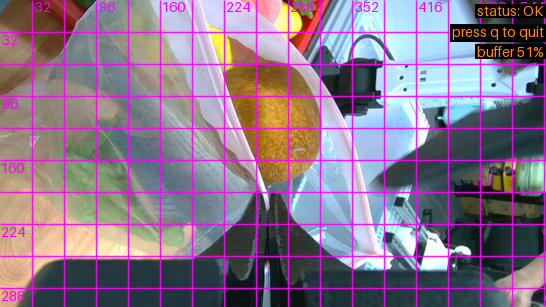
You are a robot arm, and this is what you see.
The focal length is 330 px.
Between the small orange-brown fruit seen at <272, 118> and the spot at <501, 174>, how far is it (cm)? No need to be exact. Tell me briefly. roughly 416 centimeters
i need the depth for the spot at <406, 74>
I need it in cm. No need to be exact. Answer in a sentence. It's about 49 centimeters away.
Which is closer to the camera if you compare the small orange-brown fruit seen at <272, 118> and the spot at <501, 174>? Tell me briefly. The small orange-brown fruit seen at <272, 118>, I think.
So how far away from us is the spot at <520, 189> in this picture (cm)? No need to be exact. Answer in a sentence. The camera is 341 centimeters from the spot at <520, 189>.
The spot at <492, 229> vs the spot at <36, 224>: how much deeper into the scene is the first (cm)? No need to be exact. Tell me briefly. About 280 centimeters.
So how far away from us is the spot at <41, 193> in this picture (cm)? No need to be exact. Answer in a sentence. The depth is 33 centimeters.
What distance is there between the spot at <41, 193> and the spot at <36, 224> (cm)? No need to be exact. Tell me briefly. Just about 3 centimeters.
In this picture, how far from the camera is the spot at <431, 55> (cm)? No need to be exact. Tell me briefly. Close to 82 centimeters.
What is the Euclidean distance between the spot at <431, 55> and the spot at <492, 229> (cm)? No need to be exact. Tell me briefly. 303 centimeters
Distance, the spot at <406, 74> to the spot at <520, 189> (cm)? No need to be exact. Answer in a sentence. I get 381 centimeters.
